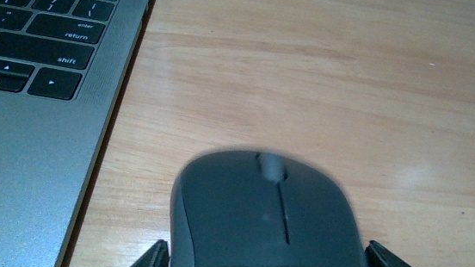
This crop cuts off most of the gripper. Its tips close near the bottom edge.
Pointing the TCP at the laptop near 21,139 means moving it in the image up.
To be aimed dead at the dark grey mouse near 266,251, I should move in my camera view up.
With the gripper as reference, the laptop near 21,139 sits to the left.
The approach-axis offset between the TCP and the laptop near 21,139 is 3.2 centimetres.
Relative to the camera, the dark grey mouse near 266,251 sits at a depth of 8.5 centimetres.
